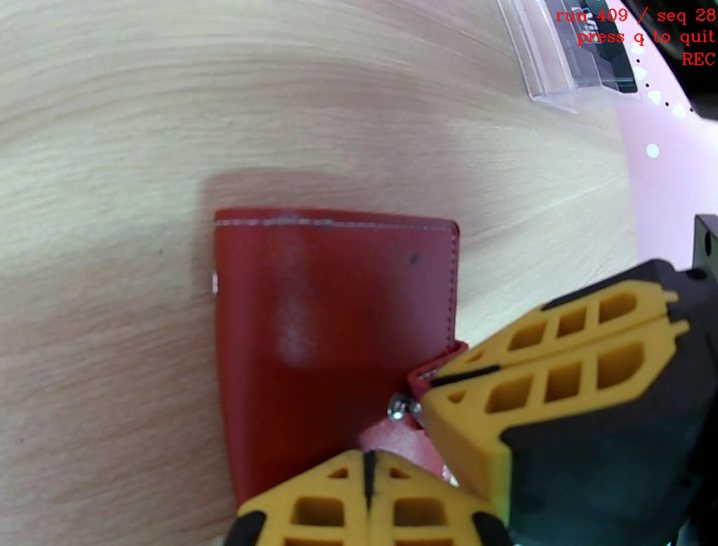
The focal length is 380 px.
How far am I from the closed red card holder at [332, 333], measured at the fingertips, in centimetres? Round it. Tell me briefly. Straight-line range from the fingertips to the closed red card holder at [332, 333]: 4 cm.
